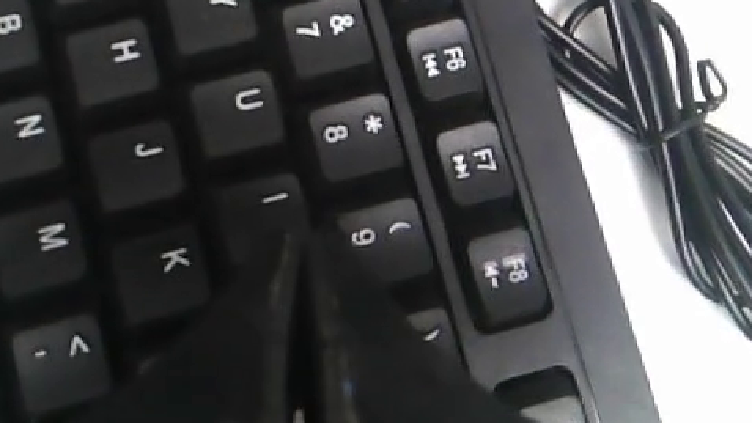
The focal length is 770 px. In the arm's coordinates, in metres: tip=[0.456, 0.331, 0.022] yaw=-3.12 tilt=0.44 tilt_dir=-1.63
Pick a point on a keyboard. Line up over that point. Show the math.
Keyboard: at (132, 18)
Spot straight below the gripper: (296, 312)
Offset right in the image ≈ -0.030 m
Offset up in the image ≈ 0.051 m
Image right, in the arm's axes = (cos(yaw), sin(yaw)) = (cos(-3.12), sin(-3.12)) = (-1.000, -0.022)
Image up, in the arm's axes = (-sin(yaw), cos(yaw)) = (0.022, -1.000)
Move = offset right · image right + offset up · image up = -0.030 · (-1.000, -0.022) + 0.051 · (0.022, -1.000) = (0.031, -0.050) m
Goal = tip + move = (0.456, 0.331) + (0.031, -0.050) = (0.487, 0.281) m
Distance to move = √(0.031² + (-0.050)²) = 0.059 m
Lined up before the move (within 0.02 m)? 0.059 ≥ 0.02, so no
